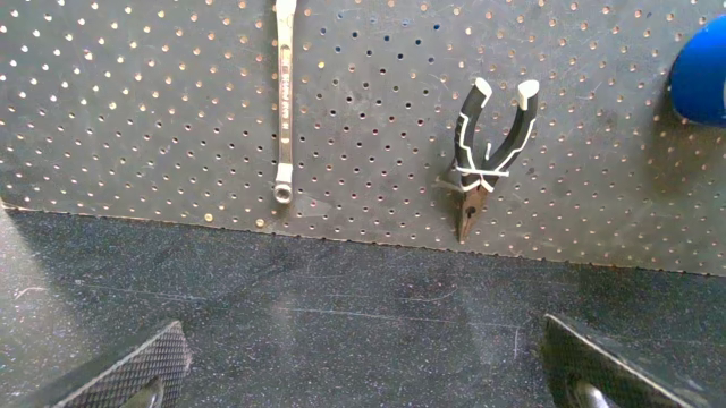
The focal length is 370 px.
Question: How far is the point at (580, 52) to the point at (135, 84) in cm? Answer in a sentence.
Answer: The distance separating the point at (580, 52) and the point at (135, 84) is roughly 37.4cm.

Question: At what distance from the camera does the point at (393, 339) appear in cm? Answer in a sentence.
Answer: The estimated depth of the point at (393, 339) from the camera is 28.1cm.

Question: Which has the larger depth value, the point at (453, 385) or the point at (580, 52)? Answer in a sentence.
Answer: Of the point at (453, 385) and the point at (580, 52), the more remote from the camera is the point at (580, 52).

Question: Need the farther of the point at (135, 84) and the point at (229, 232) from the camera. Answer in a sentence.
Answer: Out of the point at (135, 84) and the point at (229, 232), the one further from the camera is the point at (229, 232).

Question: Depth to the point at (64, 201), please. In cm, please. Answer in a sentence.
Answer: The depth of the point at (64, 201) is 36.6cm.

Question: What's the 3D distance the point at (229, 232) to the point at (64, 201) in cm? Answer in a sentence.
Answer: The distance from the point at (229, 232) to the point at (64, 201) is 16.8cm.

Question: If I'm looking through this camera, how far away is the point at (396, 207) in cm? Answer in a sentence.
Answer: The distance between the camera and the point at (396, 207) comes out to 36.4cm.

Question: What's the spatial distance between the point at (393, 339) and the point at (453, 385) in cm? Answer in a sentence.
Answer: The segment joining the point at (393, 339) and the point at (453, 385) has a length of 5.3cm.

